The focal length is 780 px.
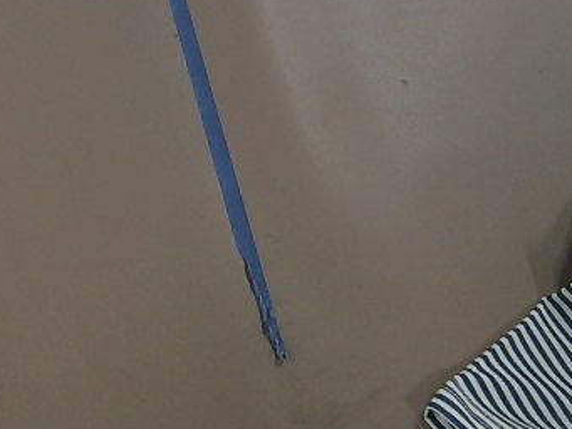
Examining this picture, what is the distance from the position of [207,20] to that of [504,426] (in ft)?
0.89

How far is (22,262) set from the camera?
15.16 inches

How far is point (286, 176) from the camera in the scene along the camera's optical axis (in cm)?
43.1

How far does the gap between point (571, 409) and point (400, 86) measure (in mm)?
199

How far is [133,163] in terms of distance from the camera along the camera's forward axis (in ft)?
1.36

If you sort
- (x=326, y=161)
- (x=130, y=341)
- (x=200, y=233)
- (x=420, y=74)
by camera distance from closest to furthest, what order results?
(x=130, y=341) → (x=200, y=233) → (x=326, y=161) → (x=420, y=74)

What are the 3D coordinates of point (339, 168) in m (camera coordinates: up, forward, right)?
(0.026, 0.441, 0.030)

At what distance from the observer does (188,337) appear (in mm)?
391

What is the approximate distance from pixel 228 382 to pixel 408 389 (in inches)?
3.64

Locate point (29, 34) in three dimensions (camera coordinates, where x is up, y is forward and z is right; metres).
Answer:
(0.102, 0.427, -0.145)

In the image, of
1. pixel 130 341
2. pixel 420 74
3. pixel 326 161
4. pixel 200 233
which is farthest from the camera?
pixel 420 74

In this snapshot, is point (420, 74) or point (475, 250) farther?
point (420, 74)

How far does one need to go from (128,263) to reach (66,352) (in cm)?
5.4

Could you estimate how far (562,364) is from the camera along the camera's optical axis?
434 millimetres

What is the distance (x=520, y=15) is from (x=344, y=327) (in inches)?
9.37

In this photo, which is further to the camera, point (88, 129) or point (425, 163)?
point (425, 163)

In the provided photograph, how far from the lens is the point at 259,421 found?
385 millimetres

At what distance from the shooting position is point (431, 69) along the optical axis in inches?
18.74

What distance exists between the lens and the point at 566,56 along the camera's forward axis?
501mm

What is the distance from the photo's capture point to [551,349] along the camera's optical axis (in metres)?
0.43

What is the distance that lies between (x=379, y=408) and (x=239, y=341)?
0.256ft

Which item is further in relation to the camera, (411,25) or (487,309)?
(411,25)

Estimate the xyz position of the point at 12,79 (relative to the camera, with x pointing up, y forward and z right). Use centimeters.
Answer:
(7.4, 41.6, -15.0)
